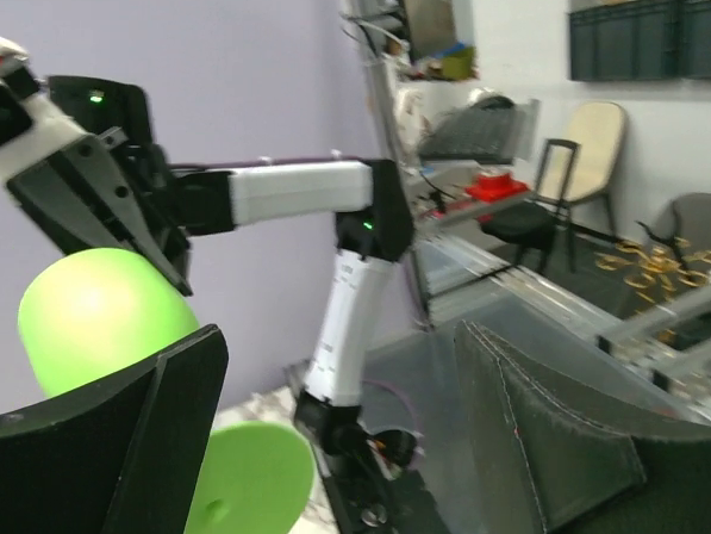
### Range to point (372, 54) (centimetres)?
about 73.6 cm

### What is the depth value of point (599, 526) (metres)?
about 0.063 m

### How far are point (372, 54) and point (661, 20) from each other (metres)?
about 2.022 m

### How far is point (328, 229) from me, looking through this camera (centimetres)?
about 85.4 cm

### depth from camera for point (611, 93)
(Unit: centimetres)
about 247.4 cm

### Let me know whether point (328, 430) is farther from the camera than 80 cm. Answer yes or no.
no

